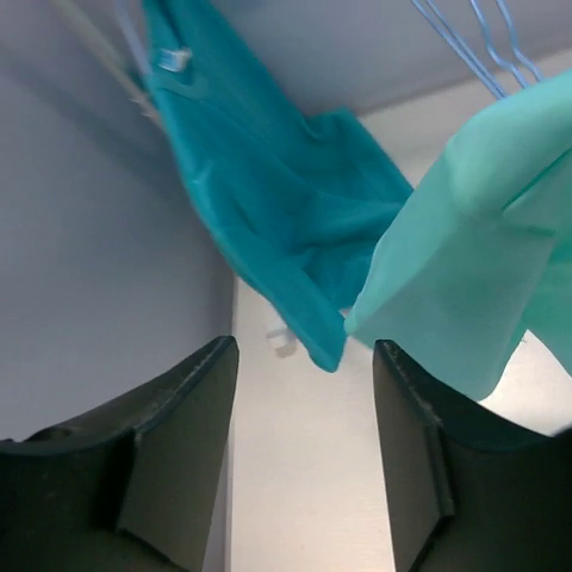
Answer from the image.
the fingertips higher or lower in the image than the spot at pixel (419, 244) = Lower.
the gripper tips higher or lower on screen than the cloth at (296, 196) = Lower.
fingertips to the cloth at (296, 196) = 444 mm.
